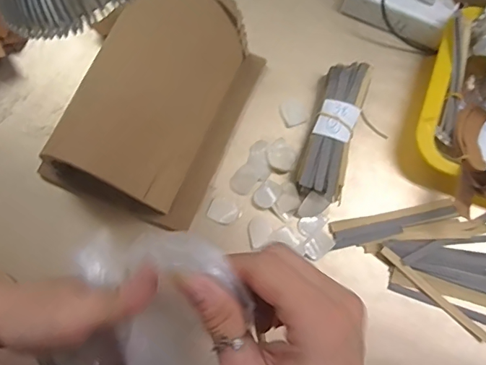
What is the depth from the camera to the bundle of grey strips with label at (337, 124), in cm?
46.4
